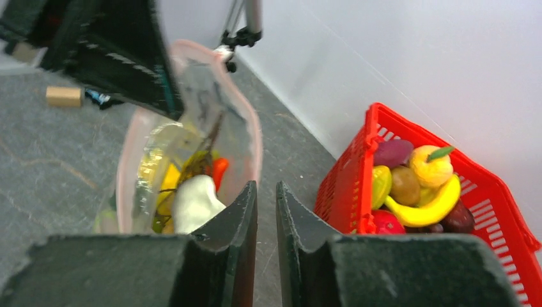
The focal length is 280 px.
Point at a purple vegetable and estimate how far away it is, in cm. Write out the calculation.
Position in the image: (394, 150)
Edges: (393, 139), (393, 167)
Size in the image = 167 - 139 = 28 px
True size ≈ 4.8 cm
Distance from the camera = focal length × true size / size in the image = 280 × 4.8 / 28 = 48.0 cm
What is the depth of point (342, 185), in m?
0.480
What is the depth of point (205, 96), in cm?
24.4
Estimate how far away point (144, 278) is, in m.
0.031
